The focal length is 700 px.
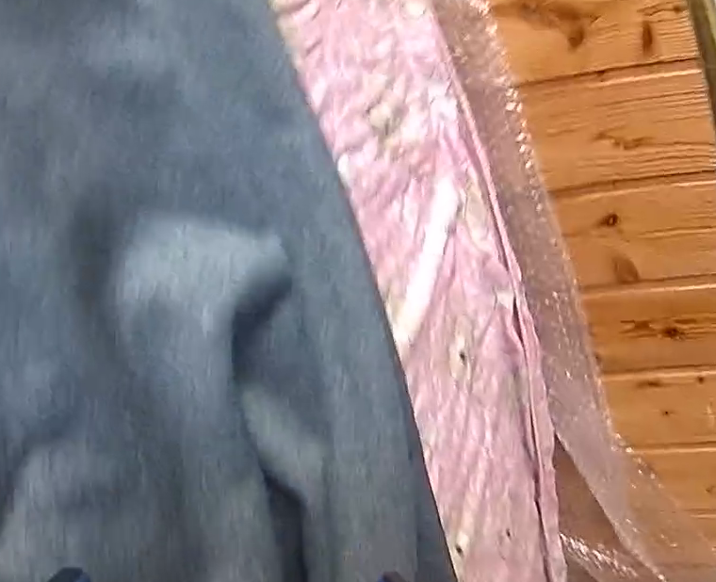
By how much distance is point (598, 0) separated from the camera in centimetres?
48.1

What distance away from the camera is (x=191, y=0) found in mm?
245

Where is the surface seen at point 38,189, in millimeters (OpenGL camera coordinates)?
(-82, 29, -169)

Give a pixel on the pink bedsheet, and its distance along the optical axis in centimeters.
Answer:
[426, 241], 43.9 centimeters

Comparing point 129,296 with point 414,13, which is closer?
point 129,296

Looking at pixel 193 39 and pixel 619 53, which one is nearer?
pixel 193 39

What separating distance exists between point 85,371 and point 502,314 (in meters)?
0.430

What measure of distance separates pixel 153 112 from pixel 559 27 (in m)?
0.391

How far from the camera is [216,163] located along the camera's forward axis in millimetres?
236

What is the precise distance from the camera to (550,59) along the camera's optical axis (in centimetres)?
51.5

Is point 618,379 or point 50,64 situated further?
point 618,379

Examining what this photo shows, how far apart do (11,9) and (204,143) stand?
83 mm

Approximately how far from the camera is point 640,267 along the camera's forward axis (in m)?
0.568

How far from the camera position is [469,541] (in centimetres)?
45.4

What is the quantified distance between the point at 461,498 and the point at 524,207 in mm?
244

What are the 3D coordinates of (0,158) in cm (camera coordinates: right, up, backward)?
(-8.8, 3.7, -15.9)

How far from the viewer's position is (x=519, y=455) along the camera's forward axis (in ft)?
1.936

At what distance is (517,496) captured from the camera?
1.900ft
